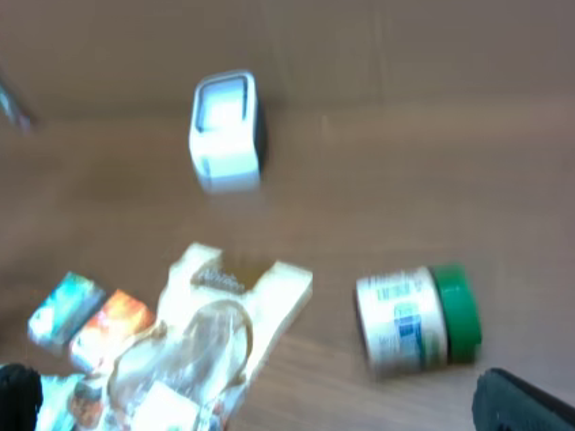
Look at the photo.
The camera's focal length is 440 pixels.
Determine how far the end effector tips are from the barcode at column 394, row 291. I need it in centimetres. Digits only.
25
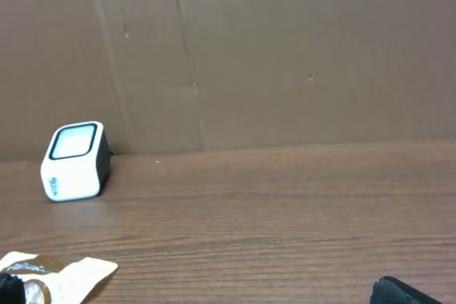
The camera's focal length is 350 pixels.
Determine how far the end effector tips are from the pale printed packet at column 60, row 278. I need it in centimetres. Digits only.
35
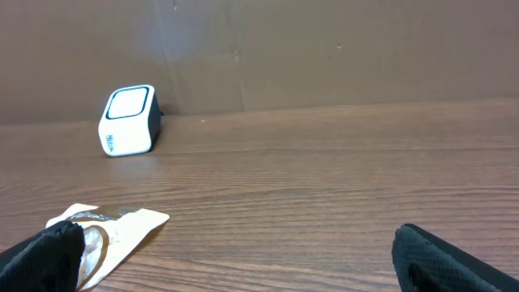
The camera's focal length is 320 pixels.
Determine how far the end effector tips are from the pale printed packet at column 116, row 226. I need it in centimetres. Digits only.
35
